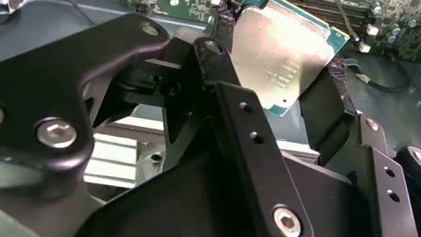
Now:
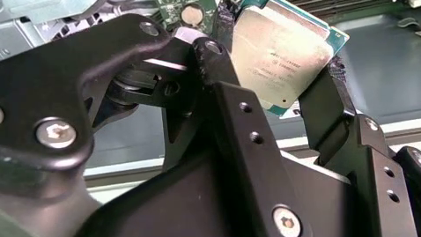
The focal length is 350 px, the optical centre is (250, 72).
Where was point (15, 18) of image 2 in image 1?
out of view
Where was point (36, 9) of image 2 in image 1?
out of view
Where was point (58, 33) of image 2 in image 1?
out of view
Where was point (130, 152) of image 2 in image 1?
hidden
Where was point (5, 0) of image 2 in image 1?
out of view
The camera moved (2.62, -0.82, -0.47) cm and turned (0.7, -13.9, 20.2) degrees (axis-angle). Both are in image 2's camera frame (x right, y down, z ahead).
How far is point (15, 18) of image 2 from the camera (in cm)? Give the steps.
Same point in image 1: out of view, so can't triangulate
Estimated depth ≈ 25.0 cm
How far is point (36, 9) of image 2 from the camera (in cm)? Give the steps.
Same point in image 1: out of view, so can't triangulate
Estimated depth ≈ 24.5 cm
